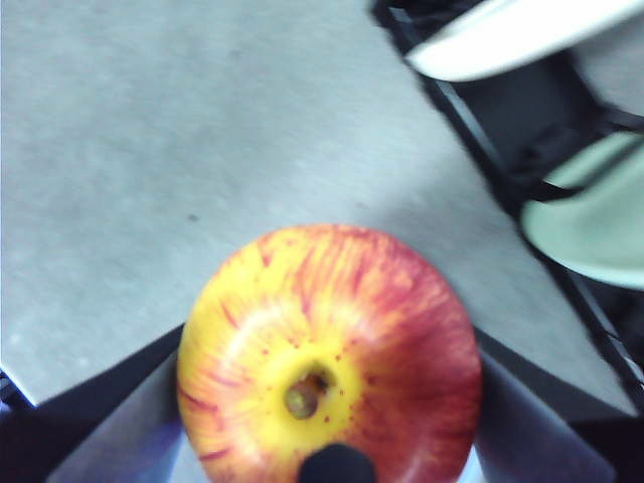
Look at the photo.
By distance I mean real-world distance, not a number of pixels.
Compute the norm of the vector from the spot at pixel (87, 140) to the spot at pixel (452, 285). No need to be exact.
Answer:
28 centimetres
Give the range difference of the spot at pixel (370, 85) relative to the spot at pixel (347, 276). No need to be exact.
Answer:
26 centimetres
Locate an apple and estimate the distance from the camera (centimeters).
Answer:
(330, 353), 8 centimetres
